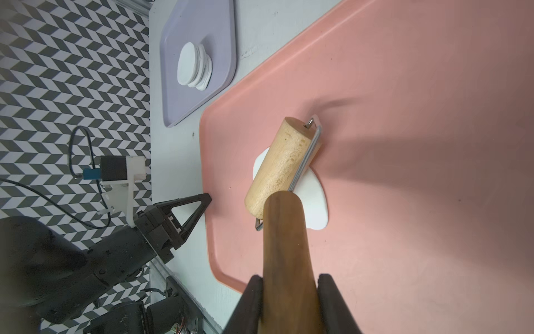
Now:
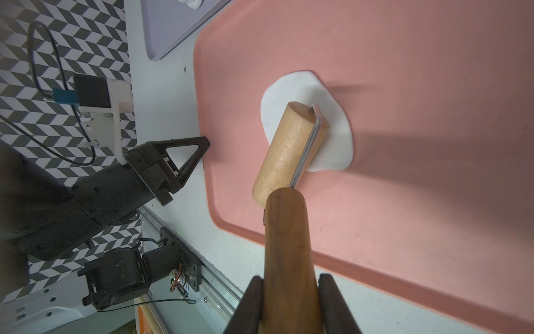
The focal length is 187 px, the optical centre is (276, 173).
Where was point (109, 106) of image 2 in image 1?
[126, 178]
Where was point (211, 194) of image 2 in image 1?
[212, 246]
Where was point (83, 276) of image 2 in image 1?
[88, 333]
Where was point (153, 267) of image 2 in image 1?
[155, 321]
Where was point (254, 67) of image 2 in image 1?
[247, 137]
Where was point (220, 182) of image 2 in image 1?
[220, 235]
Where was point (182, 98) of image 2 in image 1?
[190, 158]
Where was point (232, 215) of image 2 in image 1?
[231, 268]
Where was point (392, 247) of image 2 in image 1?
[370, 306]
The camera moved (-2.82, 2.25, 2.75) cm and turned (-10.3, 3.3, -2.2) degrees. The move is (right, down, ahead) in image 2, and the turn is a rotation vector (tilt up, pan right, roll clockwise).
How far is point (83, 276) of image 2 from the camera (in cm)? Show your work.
Same point in image 1: (88, 333)
Lens distortion: small, but non-square pixels can throw off triangulation
Depth ~ 31.8 cm
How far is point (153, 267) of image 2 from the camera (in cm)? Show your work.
Same point in image 1: (155, 321)
Lens distortion: small, but non-square pixels can throw off triangulation
Depth ~ 38.1 cm
